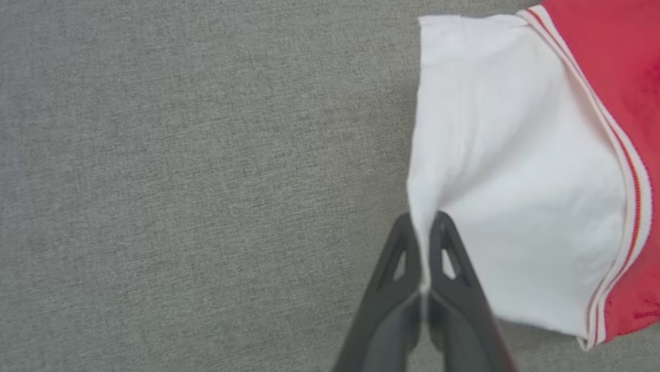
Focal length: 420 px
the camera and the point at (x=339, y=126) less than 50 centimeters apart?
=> Yes
